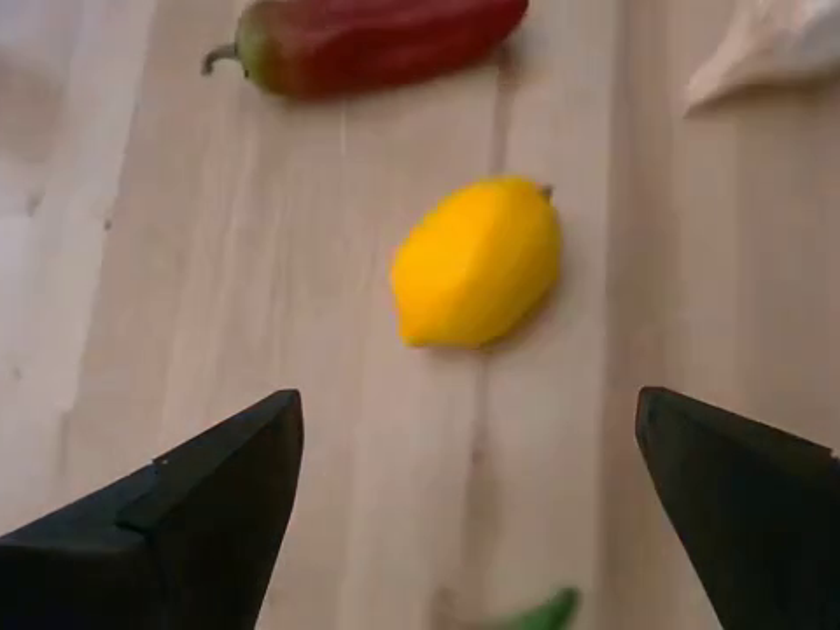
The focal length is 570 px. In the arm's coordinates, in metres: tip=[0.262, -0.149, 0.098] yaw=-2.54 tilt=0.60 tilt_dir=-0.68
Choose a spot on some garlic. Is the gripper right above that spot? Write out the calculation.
Garlic: pixel (791, 41)
Going straight down, the gripper lands at: (497, 434)
Error right in the picture ≈ 0.105 m
Error up in the picture ≈ 0.127 m
Picture right, in the arm's axes = (cos(yaw), sin(yaw)) = (cos(-2.54), sin(-2.54)) = (-0.824, -0.566)
Picture up, in the arm's axes = (-sin(yaw), cos(yaw)) = (0.566, -0.824)
Move = error right × picture right + error up × picture up = 0.105 × (-0.824, -0.566) + 0.127 × (0.566, -0.824) = (-0.015, -0.164) m
New position = tip + move = (0.262, -0.149) + (-0.015, -0.164) = (0.247, -0.313) m
Distance to move = √((-0.015)² + (-0.164)²) = 0.165 m
Lined up (within 0.02 m)? 0.165 ≥ 0.02, so no
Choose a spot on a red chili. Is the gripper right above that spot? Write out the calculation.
Red chili: pixel (317, 46)
Going straight down, the gripper lands at: (497, 434)
Error right in the picture ≈ -0.066 m
Error up in the picture ≈ 0.160 m
Picture right, in the arm's axes = (cos(yaw), sin(yaw)) = (cos(-2.54), sin(-2.54)) = (-0.824, -0.566)
Picture up, in the arm's axes = (-sin(yaw), cos(yaw)) = (0.566, -0.824)
Move = error right × picture right + error up × picture up = -0.066 × (-0.824, -0.566) + 0.160 × (0.566, -0.824) = (0.145, -0.094) m
New position = tip + move = (0.262, -0.149) + (0.145, -0.094) = (0.407, -0.243) m
Distance to move = √(0.145² + (-0.094)²) = 0.173 m
Lined up (within 0.02 m)? 0.173 ≥ 0.02, so no
